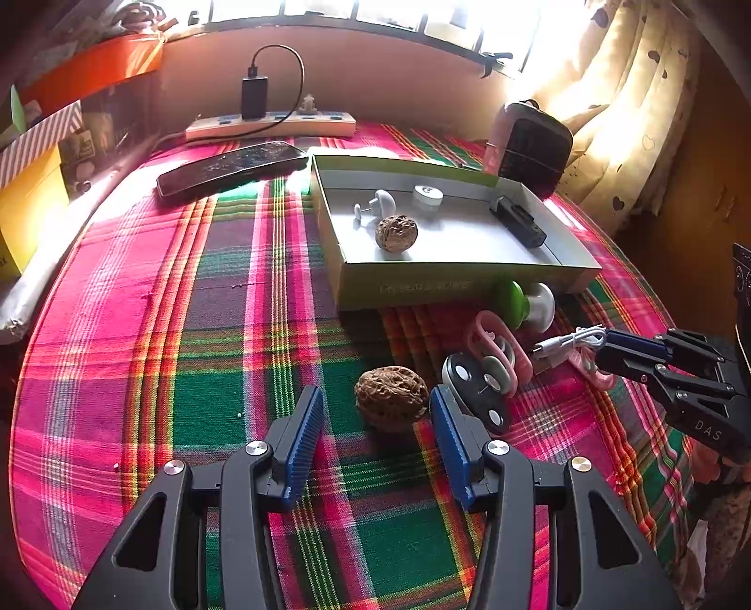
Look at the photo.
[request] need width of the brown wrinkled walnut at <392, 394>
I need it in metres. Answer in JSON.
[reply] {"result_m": 0.029}
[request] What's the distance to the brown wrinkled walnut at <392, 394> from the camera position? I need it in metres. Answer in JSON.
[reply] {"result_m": 0.109}
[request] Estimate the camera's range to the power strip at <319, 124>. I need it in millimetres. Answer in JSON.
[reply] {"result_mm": 341}
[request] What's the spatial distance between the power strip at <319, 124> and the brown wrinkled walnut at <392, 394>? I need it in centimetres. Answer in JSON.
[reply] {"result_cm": 39.5}
